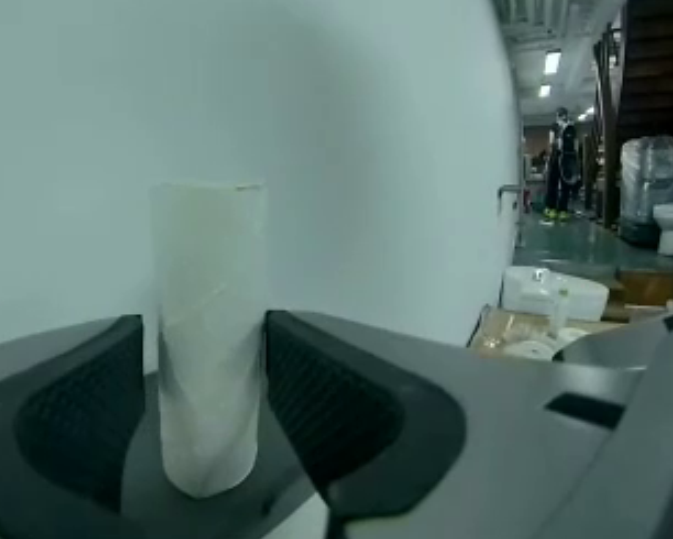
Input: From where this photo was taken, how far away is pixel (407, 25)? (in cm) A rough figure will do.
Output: Approx. 38 cm
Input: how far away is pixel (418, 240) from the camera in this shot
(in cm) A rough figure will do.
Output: Approx. 49 cm
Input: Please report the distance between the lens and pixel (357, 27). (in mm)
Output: Approx. 270 mm
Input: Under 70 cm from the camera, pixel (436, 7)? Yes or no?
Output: Yes
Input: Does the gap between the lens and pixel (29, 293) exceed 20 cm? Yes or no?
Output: No
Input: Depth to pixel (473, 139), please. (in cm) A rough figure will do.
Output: Approx. 74 cm
